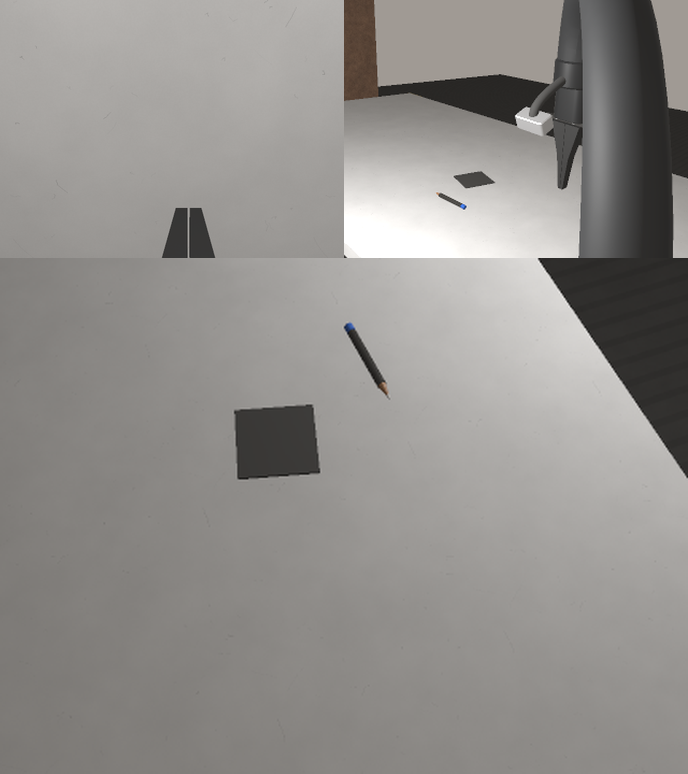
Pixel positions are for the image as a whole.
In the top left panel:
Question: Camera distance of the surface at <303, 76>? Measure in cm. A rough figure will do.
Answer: 20 cm.

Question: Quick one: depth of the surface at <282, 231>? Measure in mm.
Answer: 243 mm.

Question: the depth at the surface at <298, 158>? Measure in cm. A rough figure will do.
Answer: 22 cm.

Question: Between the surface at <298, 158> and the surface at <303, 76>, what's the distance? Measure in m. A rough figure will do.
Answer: 0.05 m.

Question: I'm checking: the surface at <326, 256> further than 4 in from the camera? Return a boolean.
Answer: True

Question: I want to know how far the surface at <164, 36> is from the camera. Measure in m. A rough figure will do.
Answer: 0.20 m.

